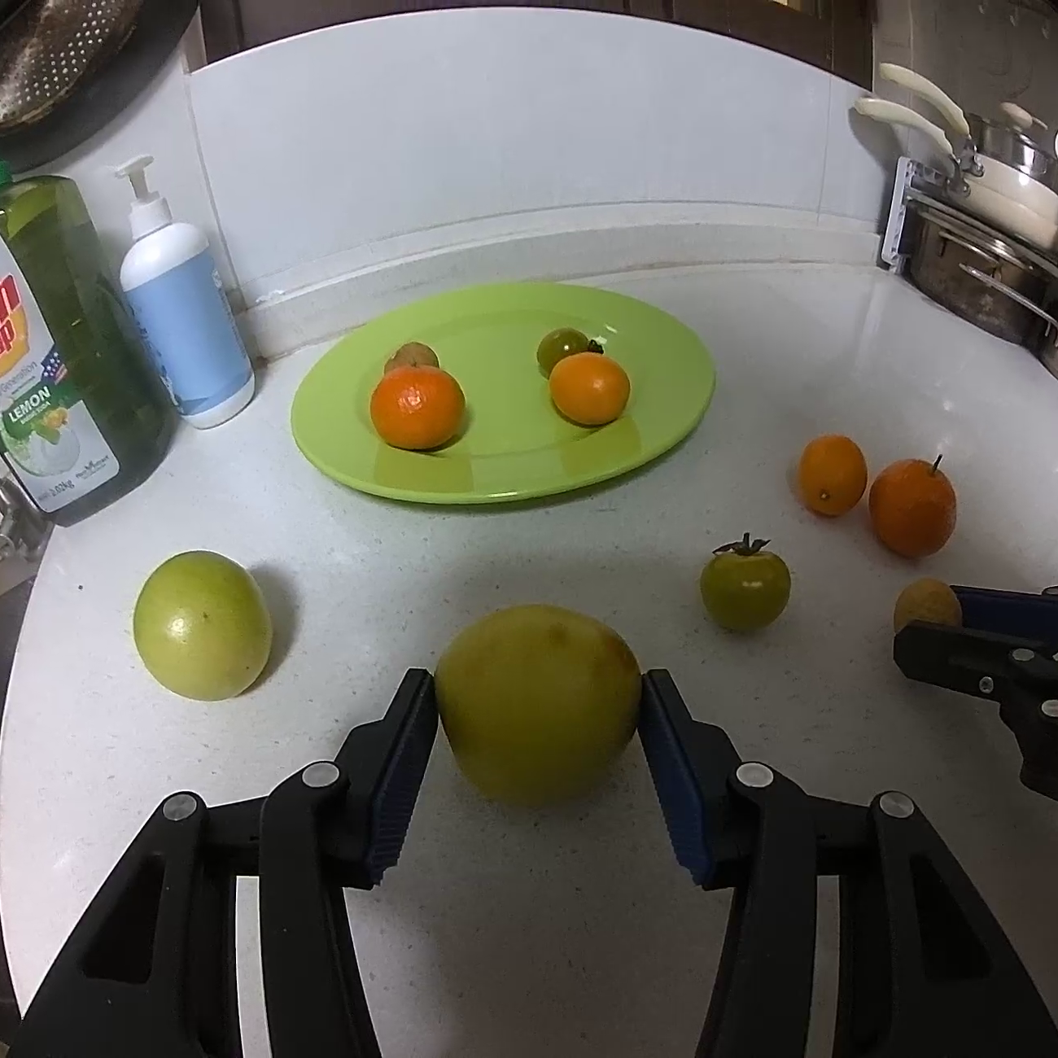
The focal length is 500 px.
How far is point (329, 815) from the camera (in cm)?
6.7
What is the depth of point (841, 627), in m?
0.153
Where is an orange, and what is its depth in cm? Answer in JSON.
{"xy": [589, 387], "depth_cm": 20.5}
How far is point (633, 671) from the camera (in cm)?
10.9
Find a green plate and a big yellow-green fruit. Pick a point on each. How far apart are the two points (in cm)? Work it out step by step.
Green plate: at (517, 449), depth ~ 21.6 cm
Big yellow-green fruit: at (539, 688), depth ~ 9.6 cm
Offset across the image ~ 7.3 cm
Depth offset = 21.6 - 9.6 = 12.0 cm
Distance = sqrt(offset across the image**2 + depth offset**2) = sqrt(7.3**2 + 12.0**2) = 14.0 cm
